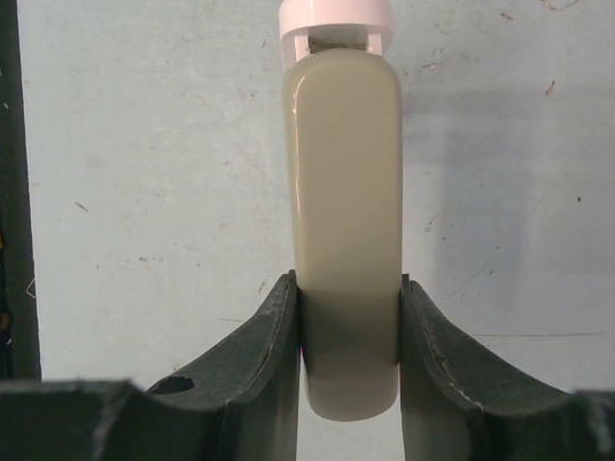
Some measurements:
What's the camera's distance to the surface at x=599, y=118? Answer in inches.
8
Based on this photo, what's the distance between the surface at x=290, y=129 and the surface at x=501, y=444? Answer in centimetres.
9
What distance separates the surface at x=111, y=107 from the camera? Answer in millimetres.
239
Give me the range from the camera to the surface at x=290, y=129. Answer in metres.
0.12
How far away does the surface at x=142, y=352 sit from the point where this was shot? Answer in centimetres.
26
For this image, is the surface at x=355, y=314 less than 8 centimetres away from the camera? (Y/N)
N
